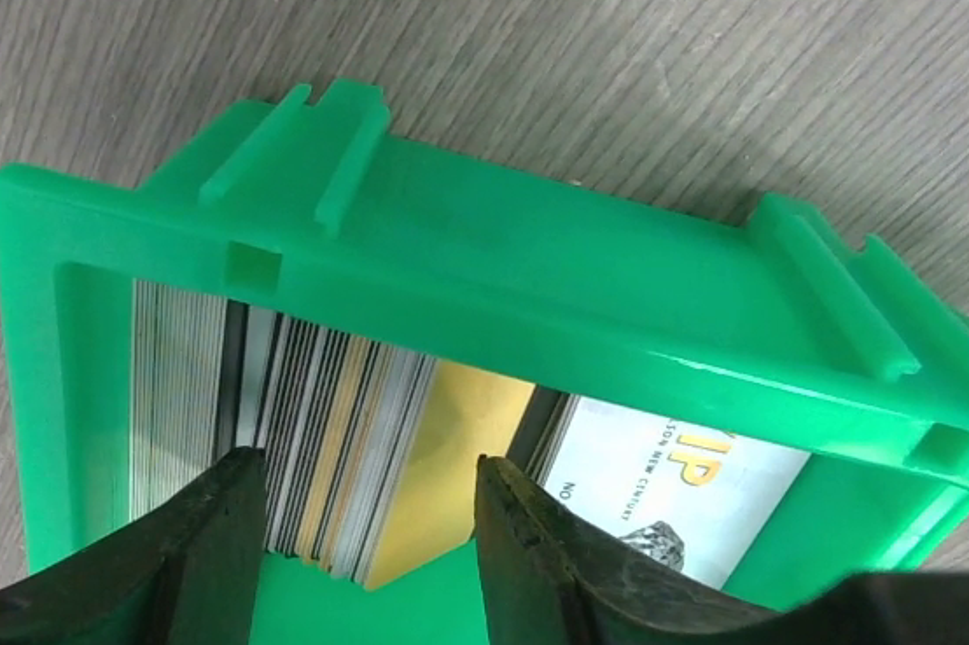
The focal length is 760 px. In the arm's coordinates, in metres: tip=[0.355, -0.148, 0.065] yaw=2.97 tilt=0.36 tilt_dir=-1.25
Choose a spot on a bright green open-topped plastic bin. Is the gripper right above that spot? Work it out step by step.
Bright green open-topped plastic bin: pixel (758, 331)
Going straight down, the gripper lands at: (375, 430)
Error right in the image ≈ 0.061 m
Error up in the image ≈ 0.040 m
Image right, in the arm's axes = (cos(yaw), sin(yaw)) = (cos(2.97), sin(2.97)) = (-0.985, 0.171)
Image up, in the arm's axes = (-sin(yaw), cos(yaw)) = (-0.171, -0.985)
Move = error right * image right + error up * image up = 0.061 * (-0.985, 0.171) + 0.040 * (-0.171, -0.985) = (-0.067, -0.029) m
Target = tip + move = (0.355, -0.148) + (-0.067, -0.029) = (0.288, -0.177) m
Length of the move = sqrt((-0.067)^2 + (-0.029)^2) = 0.073 m
Lined up (within 0.02 m)? 0.073 >= 0.02, so no
